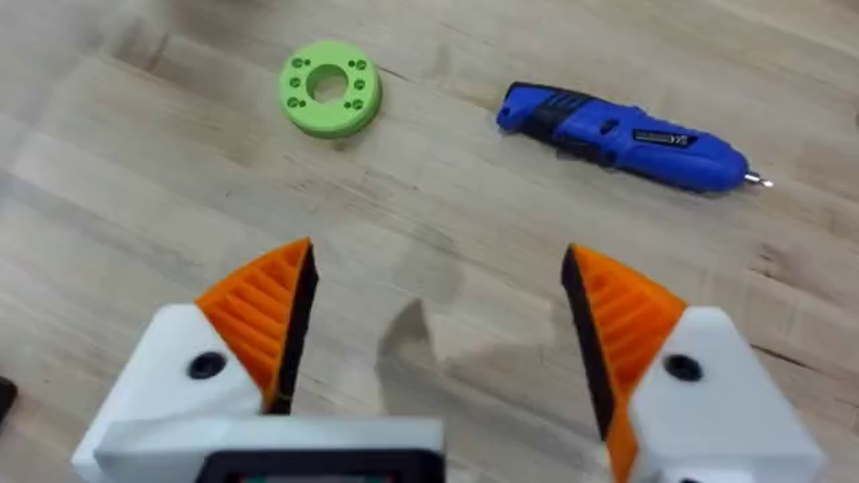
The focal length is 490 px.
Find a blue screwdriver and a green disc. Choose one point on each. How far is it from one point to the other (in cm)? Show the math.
Blue screwdriver: pixel (607, 133), depth ≈ 39.6 cm
Green disc: pixel (336, 118), depth ≈ 42.6 cm
Offset across the image ≈ 22.5 cm
Depth offset = 42.6 - 39.6 = 3.0 cm
Total distance = √(offset across the image² + depth offset²) = √(22.5² + 3.0²) = 22.7 cm
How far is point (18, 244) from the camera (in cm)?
43.1
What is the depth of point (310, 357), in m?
0.404
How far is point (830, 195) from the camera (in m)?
0.421
